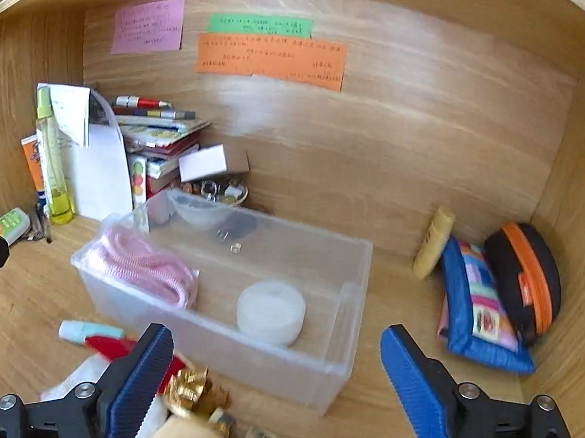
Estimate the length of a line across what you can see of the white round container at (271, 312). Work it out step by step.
True size ≈ 6.4 cm
Opposite edges: (237, 302), (304, 320)
Apparent size = √((304 − 237)² + (320 − 302)²) = 69 px
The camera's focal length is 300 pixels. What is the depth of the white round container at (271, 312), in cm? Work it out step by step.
Distance from the camera = focal length × true size / apparent size = 300 × 6.4 / 69 = 27.8 cm
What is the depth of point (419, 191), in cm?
37.1
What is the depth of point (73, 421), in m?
0.05
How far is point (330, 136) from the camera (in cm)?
37.3
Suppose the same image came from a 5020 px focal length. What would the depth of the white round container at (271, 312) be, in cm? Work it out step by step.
Distance from the camera = focal length × true size / apparent size = 5020 × 6.4 / 69 = 465.6 cm
